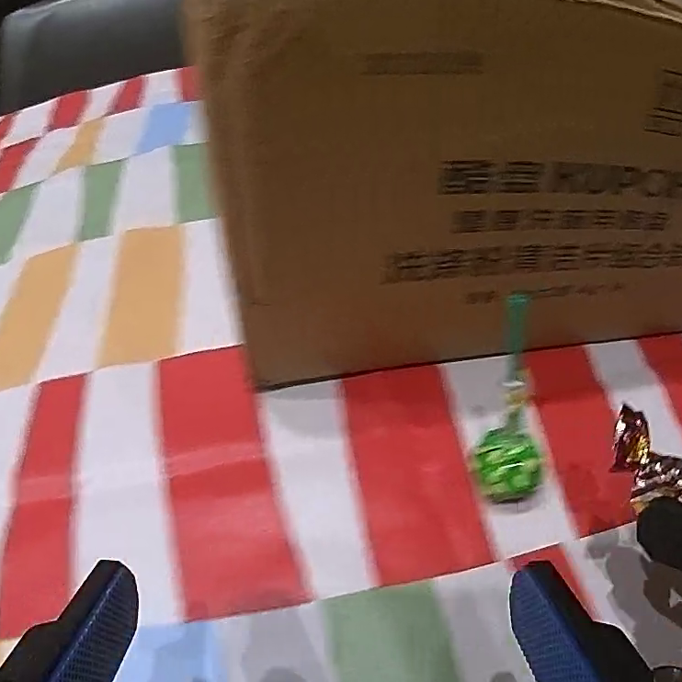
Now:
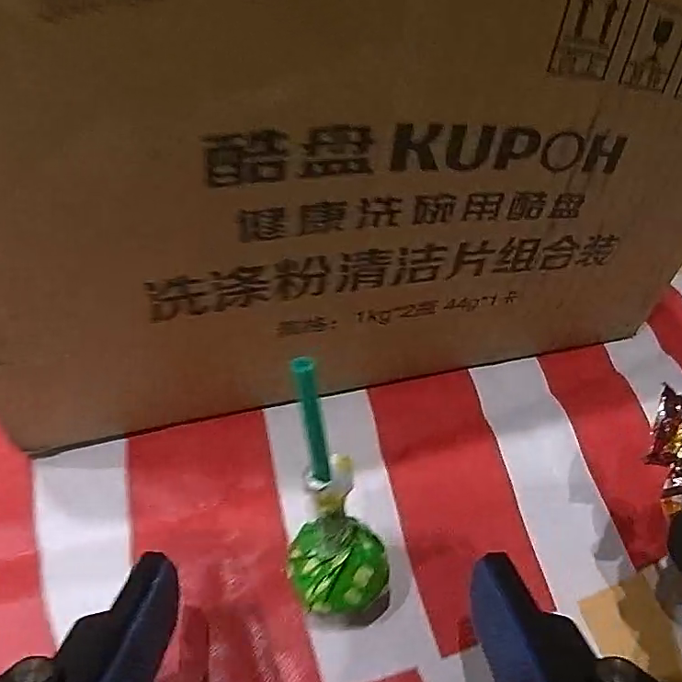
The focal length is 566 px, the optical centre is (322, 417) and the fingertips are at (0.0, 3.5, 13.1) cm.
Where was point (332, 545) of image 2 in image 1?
[512, 439]
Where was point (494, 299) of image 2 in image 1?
[607, 287]
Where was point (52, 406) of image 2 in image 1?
[300, 343]
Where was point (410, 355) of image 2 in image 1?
[548, 327]
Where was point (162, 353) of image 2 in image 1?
[388, 307]
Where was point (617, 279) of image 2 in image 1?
out of view
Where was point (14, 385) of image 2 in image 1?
[274, 324]
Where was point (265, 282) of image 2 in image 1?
[463, 262]
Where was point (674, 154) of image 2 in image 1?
out of view
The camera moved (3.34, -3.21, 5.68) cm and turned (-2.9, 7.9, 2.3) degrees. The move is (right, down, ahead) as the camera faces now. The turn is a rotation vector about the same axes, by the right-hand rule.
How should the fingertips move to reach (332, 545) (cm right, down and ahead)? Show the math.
Same point in image 1: (512, 439)
Lens distortion: small
With the camera's turn undone = (512, 439) rotated by (2.9, -7.9, -2.3) degrees = (429, 404)
Parallax in y = 404 - 545 = -141 px
Pixels from centre = 404 - 417 = -13 px
Depth = (focal length * move down - pixels from centre * move ahead) / parallax = (566 * (-3.21) - (-13) * 5.68) / (-141) = (-1816.86 - (-73.84)) / (-141) = -1743.02 / (-141) = 12.4 cm
Right of the camera = (x - centre x) * depth / focal length = (332 - 322) * 12.4 / 566 = 0.2 cm
Down from the camera = (y - centre y) * depth / focal length = (545 - 417) * 12.4 / 566 = 2.8 cm
Offset = (right, down, depth) - fingertips = (0.2, 2.8, 12.4) - (0.0, 3.5, 13.1) = (0.2, -0.7, -0.7) cm
Is that point where the fingertips would close? yes
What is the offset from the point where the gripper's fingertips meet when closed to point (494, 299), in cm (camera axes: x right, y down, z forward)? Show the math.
Same point in image 1: (607, 287)
Lens distortion: too large to triangulate
Depth: about 15.6 cm
Right of the camera: about 5.0 cm
Down from the camera: about -3.4 cm
Offset = (right, down, depth) - fingertips = (5.0, -3.4, 15.6) - (0.0, 3.5, 13.1) = (5.0, -6.9, 2.5) cm
Is that point where the fingertips would close? no
